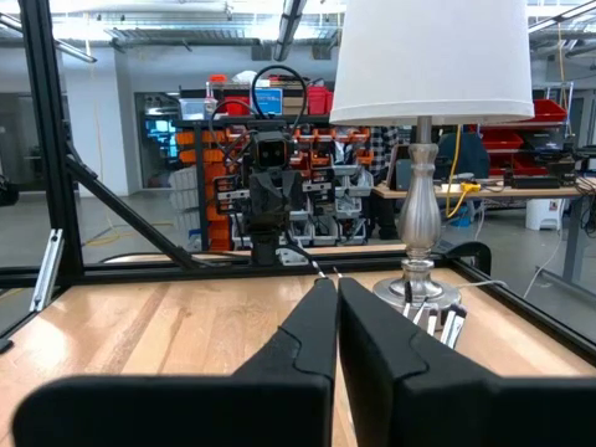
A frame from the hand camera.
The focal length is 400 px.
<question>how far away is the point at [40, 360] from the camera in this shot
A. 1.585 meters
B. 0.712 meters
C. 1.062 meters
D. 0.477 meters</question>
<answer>D</answer>
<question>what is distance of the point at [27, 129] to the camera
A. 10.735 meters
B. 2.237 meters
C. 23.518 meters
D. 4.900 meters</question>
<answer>D</answer>
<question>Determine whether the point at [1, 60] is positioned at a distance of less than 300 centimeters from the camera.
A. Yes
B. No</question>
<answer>B</answer>
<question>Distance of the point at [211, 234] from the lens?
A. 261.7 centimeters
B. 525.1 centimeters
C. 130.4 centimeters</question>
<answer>A</answer>
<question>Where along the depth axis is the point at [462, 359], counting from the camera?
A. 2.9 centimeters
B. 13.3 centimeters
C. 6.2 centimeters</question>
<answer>C</answer>
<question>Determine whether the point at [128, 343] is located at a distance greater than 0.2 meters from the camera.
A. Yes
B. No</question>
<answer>A</answer>
